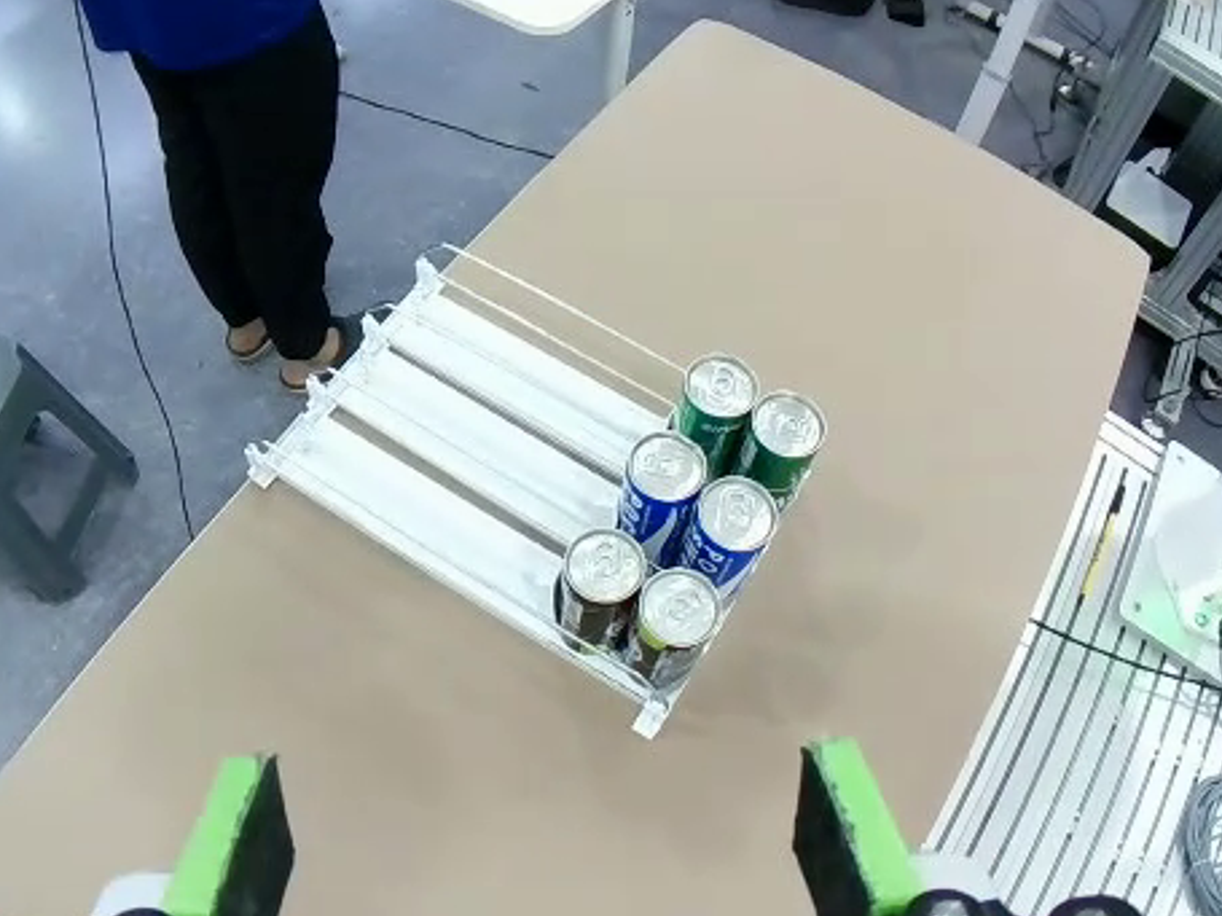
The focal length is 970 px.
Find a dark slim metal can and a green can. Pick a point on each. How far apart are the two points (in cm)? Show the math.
Dark slim metal can: at (602, 576), depth ≈ 60.3 cm
Green can: at (721, 390), depth ≈ 64.7 cm
Gap across the image ≈ 14.6 cm
Depth gap = 64.7 - 60.3 = 4.4 cm
Distance = √(gap across the image² + depth gap²) = √(14.6² + 4.4²) = 15.2 cm
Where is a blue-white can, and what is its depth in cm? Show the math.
Position in the image: (734, 522)
Edges: (701, 571), (756, 485)
Span in pixels = √((756 - 701)² + (571 - 485)²) = 102 px
Physical span ≈ 6.7 cm
Distance = focal length × physical span / span in pixels = 970 × 6.7 / 102 = 63.7 cm
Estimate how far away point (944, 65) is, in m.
2.428
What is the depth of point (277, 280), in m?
1.538
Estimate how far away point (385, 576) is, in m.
0.730
